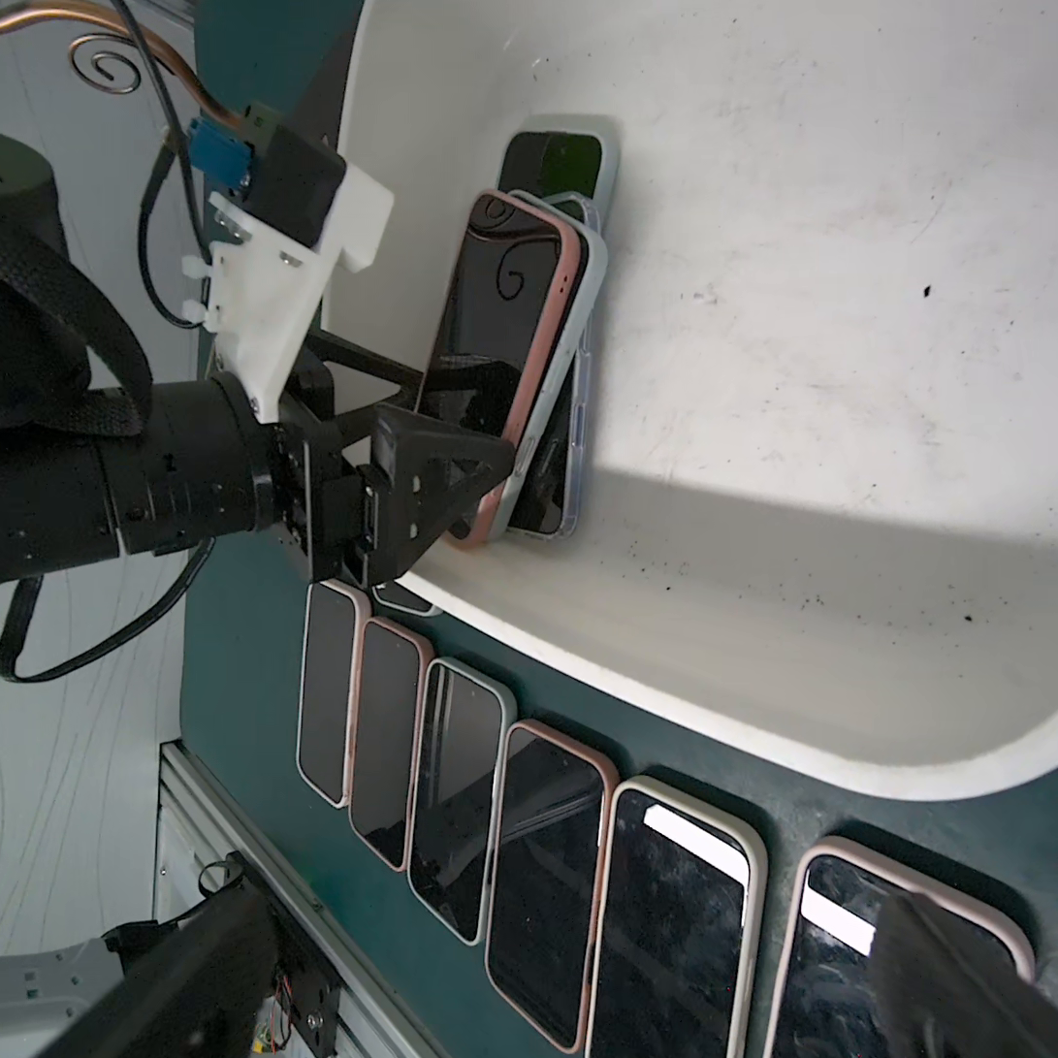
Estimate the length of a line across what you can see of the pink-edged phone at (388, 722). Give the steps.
True size ~ 15.2 cm
Opposite edges: (373, 851), (400, 626)
Apparent size = sqrt((400 - 373)**2 + (851 - 626)**2) = 227 px
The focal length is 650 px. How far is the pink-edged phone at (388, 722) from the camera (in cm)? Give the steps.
Depth = focal length * true size / apparent size = 650 * 15.2 / 227 = 43.5 cm
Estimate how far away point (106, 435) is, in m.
0.211
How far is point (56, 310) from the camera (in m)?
0.177
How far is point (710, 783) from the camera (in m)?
0.288
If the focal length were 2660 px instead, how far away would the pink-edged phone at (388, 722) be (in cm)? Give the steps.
Depth = focal length * true size / apparent size = 2660 * 15.2 / 227 = 178.1 cm
